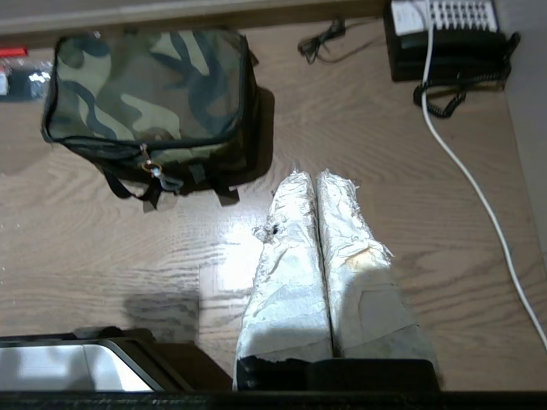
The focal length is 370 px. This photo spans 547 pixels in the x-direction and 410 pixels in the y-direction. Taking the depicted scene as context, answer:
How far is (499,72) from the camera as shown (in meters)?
0.666

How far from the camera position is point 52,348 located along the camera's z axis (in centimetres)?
39.9

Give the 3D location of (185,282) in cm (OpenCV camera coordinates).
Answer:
(-15.7, 13.8, 66.0)

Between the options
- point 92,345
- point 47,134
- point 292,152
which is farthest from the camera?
point 292,152

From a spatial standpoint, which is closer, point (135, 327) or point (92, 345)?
point (92, 345)

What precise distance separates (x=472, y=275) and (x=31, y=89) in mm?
950

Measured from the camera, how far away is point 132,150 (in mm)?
565

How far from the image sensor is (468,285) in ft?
2.017

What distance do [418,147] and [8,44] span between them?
0.882 meters

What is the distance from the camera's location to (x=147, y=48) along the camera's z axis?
0.581 m

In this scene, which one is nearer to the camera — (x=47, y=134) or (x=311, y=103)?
(x=47, y=134)

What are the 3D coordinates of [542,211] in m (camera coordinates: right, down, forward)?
(0.457, 0.011, 0.608)

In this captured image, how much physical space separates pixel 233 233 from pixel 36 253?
37.9 centimetres

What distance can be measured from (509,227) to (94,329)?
0.706 m

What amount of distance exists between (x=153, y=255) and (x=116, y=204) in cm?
12.8

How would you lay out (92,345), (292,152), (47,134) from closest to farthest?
1. (92,345)
2. (47,134)
3. (292,152)

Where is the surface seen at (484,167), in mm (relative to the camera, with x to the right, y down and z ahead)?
(386, -69, 661)

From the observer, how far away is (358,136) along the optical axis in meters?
0.699

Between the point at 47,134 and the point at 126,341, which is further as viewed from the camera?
the point at 47,134

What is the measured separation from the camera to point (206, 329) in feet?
2.085

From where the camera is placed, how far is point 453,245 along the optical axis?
63.2 centimetres

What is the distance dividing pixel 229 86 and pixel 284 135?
0.601ft

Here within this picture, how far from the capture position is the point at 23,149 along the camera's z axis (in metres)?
0.762
